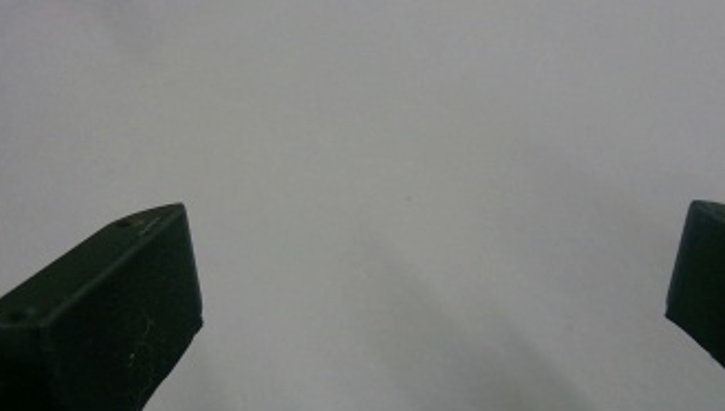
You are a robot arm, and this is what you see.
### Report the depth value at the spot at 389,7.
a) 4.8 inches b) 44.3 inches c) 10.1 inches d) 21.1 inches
c) 10.1 inches

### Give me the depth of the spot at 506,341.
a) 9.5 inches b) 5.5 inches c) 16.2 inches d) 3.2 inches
b) 5.5 inches

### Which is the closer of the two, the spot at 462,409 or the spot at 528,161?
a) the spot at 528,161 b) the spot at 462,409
b) the spot at 462,409

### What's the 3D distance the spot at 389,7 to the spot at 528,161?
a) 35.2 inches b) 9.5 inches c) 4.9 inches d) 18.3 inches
c) 4.9 inches

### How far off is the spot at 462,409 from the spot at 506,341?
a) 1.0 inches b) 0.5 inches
a) 1.0 inches

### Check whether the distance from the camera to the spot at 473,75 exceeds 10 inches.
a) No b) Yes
a) No

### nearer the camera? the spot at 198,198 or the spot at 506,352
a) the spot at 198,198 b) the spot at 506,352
b) the spot at 506,352

